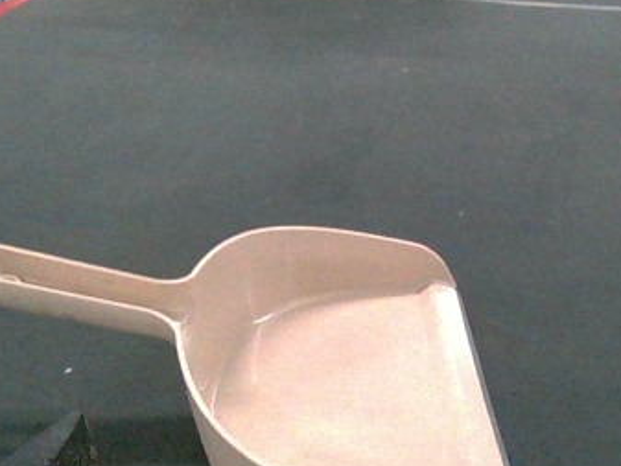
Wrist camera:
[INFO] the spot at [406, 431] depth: 15 inches.
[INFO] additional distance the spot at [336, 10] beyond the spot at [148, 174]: 27 inches.
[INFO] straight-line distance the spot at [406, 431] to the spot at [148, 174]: 15 inches.
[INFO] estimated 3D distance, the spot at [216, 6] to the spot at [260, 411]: 46 inches.
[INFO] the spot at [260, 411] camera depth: 15 inches.
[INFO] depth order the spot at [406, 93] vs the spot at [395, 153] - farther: The spot at [406, 93].
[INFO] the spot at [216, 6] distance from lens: 56 inches.
